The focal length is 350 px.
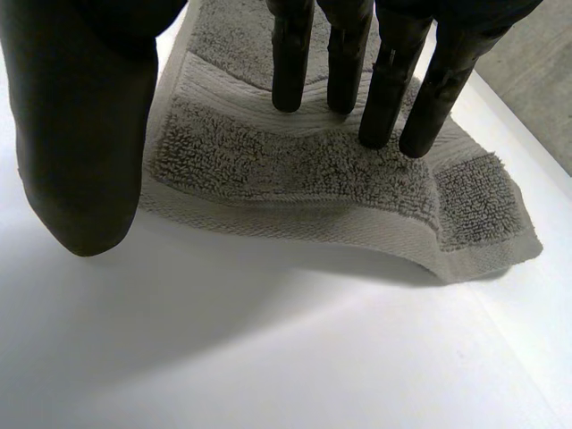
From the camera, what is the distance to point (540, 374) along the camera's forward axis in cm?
19.5

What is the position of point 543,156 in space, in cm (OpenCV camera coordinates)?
(43.5, -9.1, 58.0)

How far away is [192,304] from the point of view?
14.2 cm

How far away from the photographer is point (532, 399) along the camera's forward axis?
18.2 centimetres

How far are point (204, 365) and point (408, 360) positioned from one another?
0.095 metres

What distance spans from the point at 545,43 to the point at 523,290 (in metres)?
0.578

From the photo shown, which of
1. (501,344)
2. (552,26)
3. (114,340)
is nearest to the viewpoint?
(114,340)

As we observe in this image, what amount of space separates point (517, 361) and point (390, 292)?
8.7 cm

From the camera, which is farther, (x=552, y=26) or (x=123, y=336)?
(x=552, y=26)

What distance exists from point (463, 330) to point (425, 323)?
26 millimetres

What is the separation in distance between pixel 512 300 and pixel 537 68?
57.7 centimetres

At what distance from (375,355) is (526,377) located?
97mm

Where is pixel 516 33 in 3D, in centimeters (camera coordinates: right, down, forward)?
(41.9, -32.0, 62.6)

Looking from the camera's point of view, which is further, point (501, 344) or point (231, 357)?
point (501, 344)

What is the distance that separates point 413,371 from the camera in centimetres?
16.3

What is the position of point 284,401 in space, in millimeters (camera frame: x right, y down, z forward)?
(1, 74, 136)

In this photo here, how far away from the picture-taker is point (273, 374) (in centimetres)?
14.0

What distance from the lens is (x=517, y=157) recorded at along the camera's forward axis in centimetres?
51.8

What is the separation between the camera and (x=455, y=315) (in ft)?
0.621

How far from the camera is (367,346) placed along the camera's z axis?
0.529 ft

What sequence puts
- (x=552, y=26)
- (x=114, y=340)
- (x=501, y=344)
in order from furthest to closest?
1. (x=552, y=26)
2. (x=501, y=344)
3. (x=114, y=340)

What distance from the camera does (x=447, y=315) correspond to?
0.187 metres
